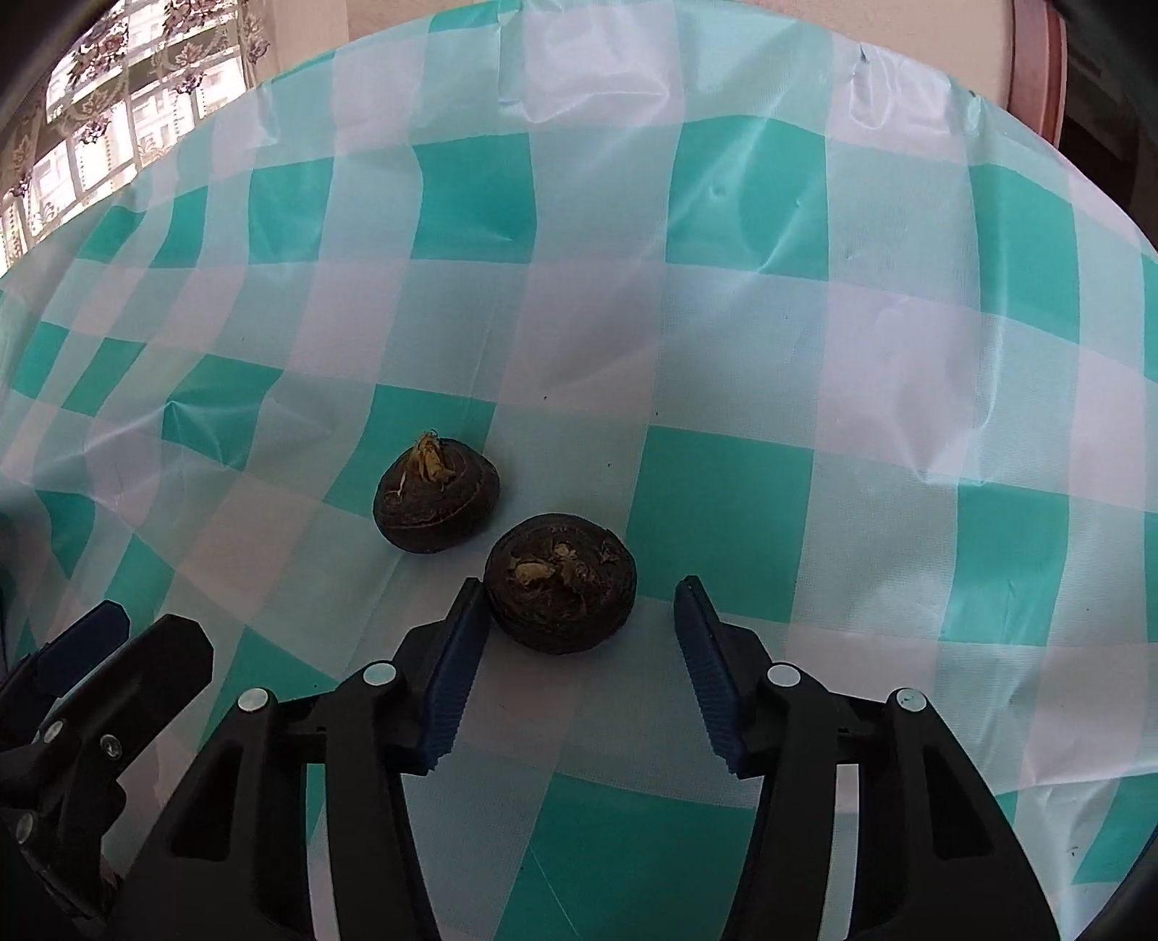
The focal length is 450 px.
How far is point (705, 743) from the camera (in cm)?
10.0
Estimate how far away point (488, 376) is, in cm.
16.5
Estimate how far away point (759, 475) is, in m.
0.135
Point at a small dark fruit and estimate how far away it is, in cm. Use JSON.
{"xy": [561, 576], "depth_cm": 10.7}
